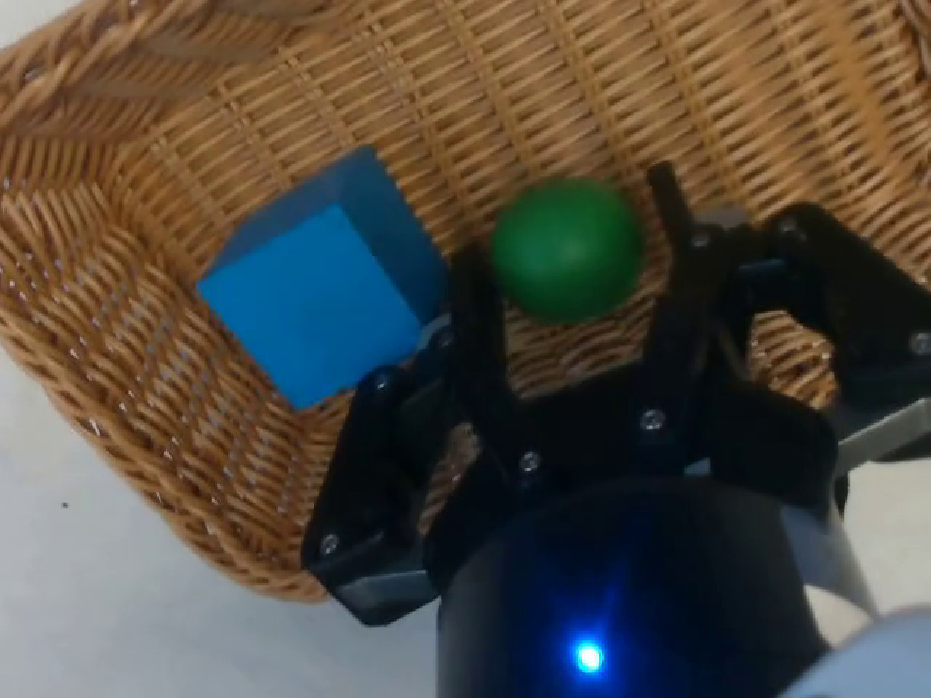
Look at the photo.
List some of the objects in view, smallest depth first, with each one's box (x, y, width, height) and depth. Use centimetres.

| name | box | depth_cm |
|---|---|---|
| green ball | [492, 179, 151, 144] | 23.3 |
| blue cube | [198, 148, 249, 262] | 23.7 |
| brown wicker basket | [0, 0, 931, 601] | 27.7 |

